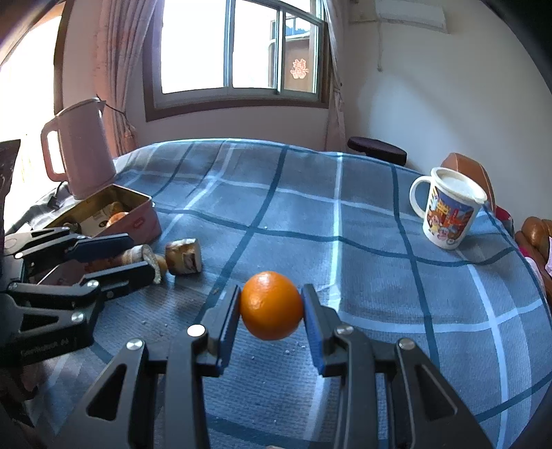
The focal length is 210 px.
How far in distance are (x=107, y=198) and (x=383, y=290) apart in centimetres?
41.7

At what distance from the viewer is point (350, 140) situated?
1.761m

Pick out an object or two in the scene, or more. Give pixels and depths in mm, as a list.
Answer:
- orange (272, 306): 100 mm

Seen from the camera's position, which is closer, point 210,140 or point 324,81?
point 210,140

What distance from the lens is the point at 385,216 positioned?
29.1 centimetres

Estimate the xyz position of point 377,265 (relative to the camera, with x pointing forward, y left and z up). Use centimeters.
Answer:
(20.9, -11.9, -3.2)

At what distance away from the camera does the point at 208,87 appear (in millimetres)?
1154

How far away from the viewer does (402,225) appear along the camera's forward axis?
275mm

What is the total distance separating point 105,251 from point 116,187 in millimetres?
205

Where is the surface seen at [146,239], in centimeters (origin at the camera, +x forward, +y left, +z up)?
(22.8, 15.1, -0.4)

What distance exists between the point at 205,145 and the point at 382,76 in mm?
2369

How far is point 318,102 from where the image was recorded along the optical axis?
1.858 meters

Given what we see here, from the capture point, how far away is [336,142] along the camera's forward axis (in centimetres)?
214.0

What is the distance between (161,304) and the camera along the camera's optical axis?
164 mm

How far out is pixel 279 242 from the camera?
23.7 cm

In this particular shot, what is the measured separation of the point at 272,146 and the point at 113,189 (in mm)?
299

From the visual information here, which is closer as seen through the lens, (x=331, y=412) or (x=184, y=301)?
(x=331, y=412)

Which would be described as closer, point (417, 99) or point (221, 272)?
point (221, 272)
